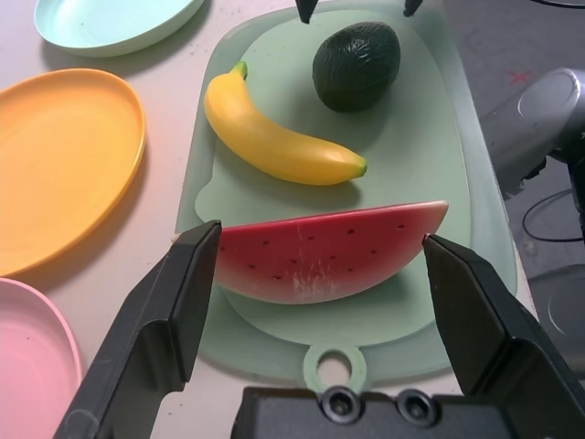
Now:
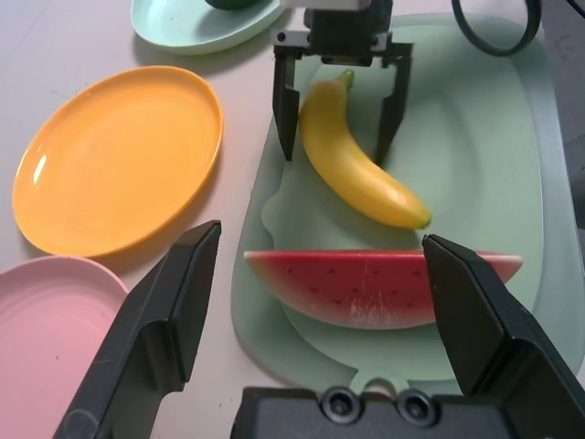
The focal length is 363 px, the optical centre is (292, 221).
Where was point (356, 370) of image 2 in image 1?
[307, 347]
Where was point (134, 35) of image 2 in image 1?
[41, 40]
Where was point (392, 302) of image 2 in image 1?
[333, 268]
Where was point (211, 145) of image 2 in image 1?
[135, 144]
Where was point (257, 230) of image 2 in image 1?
[191, 220]
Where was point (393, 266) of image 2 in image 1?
[327, 228]
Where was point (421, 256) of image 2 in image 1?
[353, 214]
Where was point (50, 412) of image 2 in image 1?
out of view
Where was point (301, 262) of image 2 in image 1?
[233, 237]
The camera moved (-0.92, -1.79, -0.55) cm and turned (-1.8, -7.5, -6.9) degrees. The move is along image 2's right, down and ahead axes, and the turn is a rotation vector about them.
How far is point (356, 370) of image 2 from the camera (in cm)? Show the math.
Match in image 1: (307, 347)
Lens distortion: small
With the camera's turn undone = (307, 347) rotated by (1.8, 7.5, 6.9) degrees = (340, 339)
Disparity in y = 339 − 370 = -31 px
Pixels from centre = 339 − 221 = 118 px
Depth = (focal length × move down − pixels from centre × move ahead) ÷ disparity = (363 × (-1.79) − 118 × (-0.55)) ÷ (-31) = (-649.77 − (-64.9)) ÷ (-31) = -584.87 ÷ (-31) = 18.9 cm
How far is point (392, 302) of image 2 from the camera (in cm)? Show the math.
Match in image 1: (333, 268)
Lens distortion: small
With the camera's turn undone = (333, 268) rotated by (1.8, 7.5, 6.9) degrees = (376, 265)
Disparity in y = 265 − 302 = -37 px
Pixels from centre = 265 − 221 = 44 px
Depth = (focal length × move down − pixels from centre × move ahead) ÷ disparity = (363 × (-1.79) − 44 × (-0.55)) ÷ (-37) = (-649.77 − (-24.2)) ÷ (-37) = -625.57 ÷ (-37) = 16.9 cm
